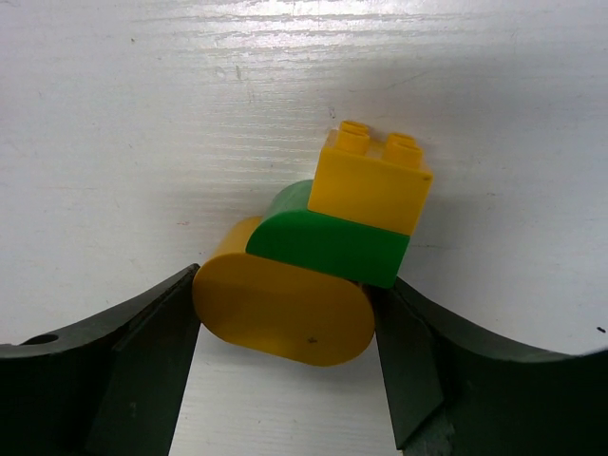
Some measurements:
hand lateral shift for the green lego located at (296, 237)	0.4 centimeters right
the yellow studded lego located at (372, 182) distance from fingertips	6.4 centimeters
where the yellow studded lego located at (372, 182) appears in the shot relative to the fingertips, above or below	above
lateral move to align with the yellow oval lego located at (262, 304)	0.7 centimeters left
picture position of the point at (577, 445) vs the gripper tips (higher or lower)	lower
